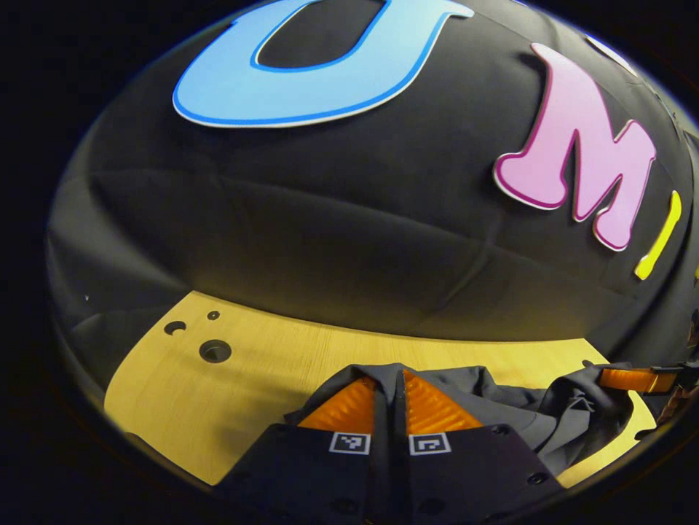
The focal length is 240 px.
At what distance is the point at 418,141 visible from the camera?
0.187m

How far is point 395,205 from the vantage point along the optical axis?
232mm

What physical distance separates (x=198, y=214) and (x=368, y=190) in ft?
0.736

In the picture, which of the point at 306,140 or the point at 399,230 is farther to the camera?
the point at 399,230

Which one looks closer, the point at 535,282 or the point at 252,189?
the point at 252,189

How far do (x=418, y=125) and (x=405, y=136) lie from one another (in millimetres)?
18

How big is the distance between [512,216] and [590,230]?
0.165 m

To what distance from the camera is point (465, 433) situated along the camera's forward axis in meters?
0.052

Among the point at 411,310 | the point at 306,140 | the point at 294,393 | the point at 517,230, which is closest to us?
the point at 306,140

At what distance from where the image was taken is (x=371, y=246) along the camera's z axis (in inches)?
10.53

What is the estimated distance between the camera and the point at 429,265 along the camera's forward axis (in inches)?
10.90

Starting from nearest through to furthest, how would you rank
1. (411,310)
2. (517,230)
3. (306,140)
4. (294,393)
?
1. (306,140)
2. (517,230)
3. (294,393)
4. (411,310)

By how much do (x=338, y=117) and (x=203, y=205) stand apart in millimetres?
200

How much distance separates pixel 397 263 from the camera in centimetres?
28.0

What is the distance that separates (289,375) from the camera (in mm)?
296

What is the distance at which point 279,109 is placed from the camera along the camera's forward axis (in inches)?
6.70

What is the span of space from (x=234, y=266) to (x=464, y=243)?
313mm

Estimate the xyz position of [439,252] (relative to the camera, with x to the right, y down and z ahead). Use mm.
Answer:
(107, -14, 263)

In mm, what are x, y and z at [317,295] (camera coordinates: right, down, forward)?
(-48, 54, 337)

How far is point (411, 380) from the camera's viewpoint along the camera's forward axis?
109 mm

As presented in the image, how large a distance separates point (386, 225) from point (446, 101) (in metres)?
0.163

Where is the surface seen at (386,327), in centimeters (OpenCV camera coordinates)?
(6.0, 12.6, 37.7)

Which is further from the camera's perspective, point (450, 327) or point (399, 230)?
point (450, 327)
